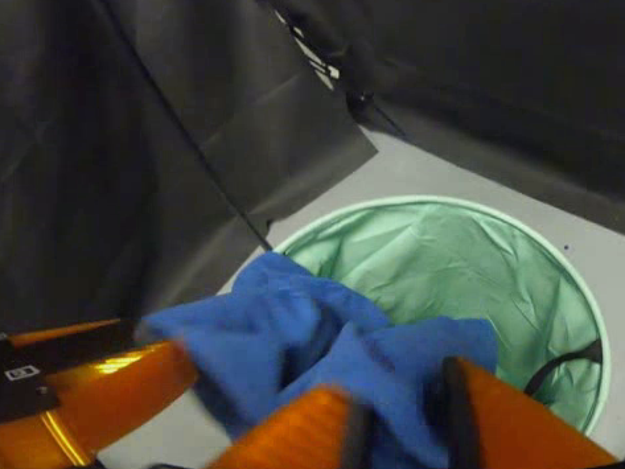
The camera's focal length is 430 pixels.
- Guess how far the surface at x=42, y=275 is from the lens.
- 0.913 meters
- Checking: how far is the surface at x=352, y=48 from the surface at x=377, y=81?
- 0.114 meters
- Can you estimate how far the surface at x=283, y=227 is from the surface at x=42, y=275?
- 0.657 meters
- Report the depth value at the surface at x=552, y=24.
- 0.542 meters
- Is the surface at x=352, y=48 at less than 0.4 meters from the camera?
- nope
